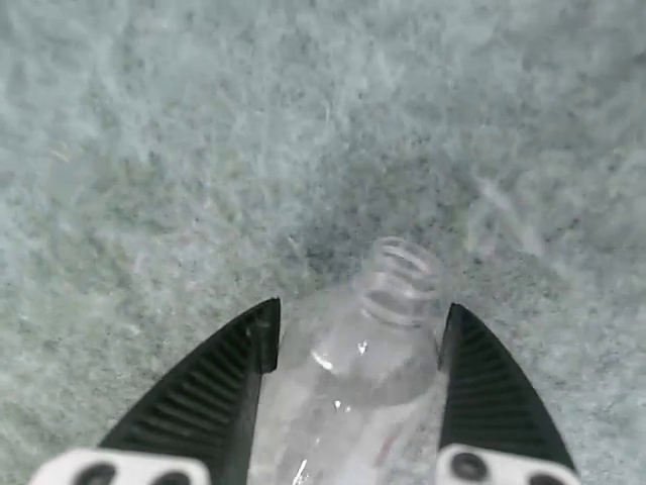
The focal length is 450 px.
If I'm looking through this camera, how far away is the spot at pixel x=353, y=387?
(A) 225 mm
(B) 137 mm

B

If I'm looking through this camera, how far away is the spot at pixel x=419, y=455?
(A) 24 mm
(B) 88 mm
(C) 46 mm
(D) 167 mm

D

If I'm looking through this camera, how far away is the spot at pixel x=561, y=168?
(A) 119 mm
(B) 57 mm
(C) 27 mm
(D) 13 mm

A

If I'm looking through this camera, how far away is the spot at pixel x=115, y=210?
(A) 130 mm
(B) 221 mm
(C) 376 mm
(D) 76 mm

A

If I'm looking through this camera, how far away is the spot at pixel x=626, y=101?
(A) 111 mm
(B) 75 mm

A

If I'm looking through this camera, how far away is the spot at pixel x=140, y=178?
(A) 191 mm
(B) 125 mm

B

